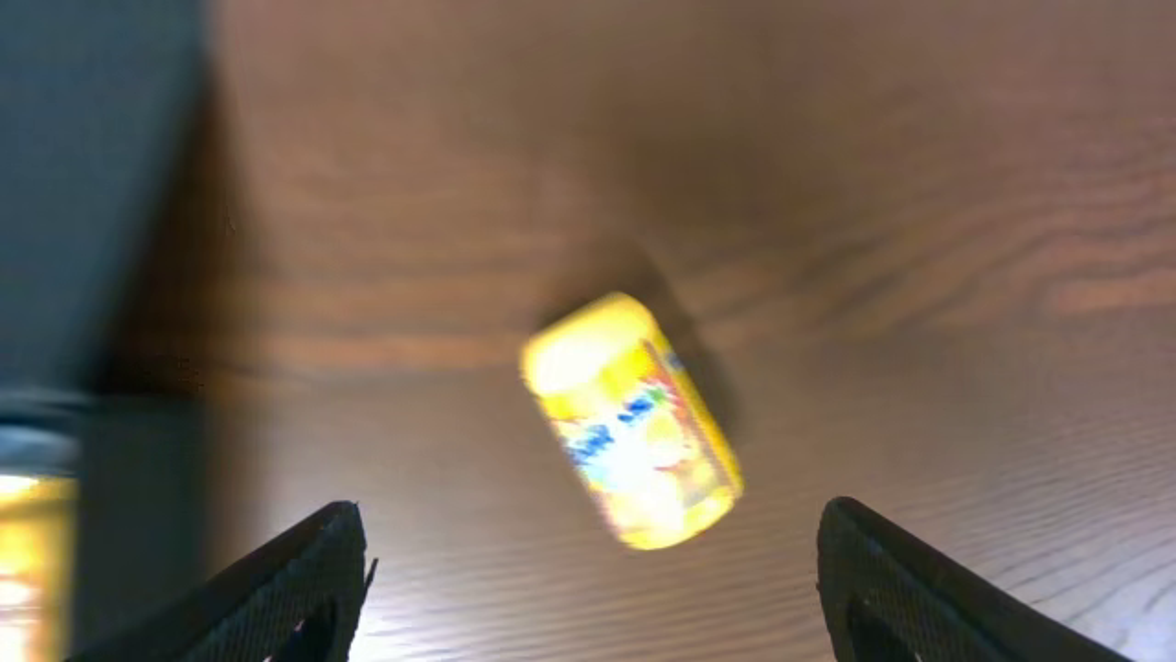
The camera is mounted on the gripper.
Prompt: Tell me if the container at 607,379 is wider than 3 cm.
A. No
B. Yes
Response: B.

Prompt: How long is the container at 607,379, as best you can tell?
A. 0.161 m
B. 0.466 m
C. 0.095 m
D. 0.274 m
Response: C.

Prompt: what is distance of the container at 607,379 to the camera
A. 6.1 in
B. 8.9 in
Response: B.

